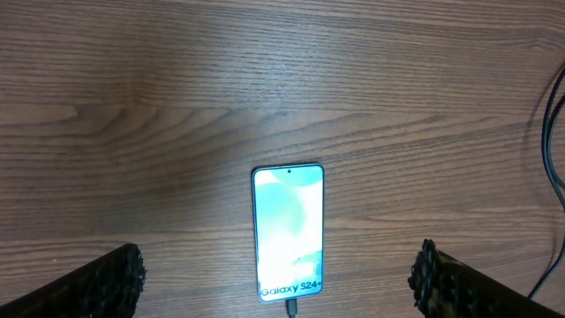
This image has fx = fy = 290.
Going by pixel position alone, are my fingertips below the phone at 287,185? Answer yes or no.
Yes.

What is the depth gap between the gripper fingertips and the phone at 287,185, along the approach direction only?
18.1 cm from the fingertips.

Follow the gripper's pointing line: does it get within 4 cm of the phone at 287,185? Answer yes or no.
No

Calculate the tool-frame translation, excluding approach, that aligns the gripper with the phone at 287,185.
Move 0.4 cm right and 8.1 cm down.

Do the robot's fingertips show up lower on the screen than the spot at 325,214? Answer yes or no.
Yes.

